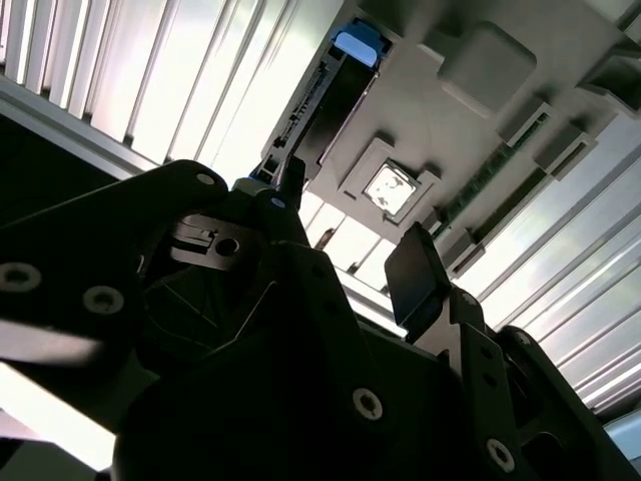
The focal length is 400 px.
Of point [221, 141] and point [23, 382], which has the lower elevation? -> point [221, 141]
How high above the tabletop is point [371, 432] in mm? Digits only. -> 289
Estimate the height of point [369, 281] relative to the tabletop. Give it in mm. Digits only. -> 0
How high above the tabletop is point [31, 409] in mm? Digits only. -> 294
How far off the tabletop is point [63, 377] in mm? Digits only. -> 292
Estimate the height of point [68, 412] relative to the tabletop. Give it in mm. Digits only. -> 295
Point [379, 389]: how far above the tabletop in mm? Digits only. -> 281
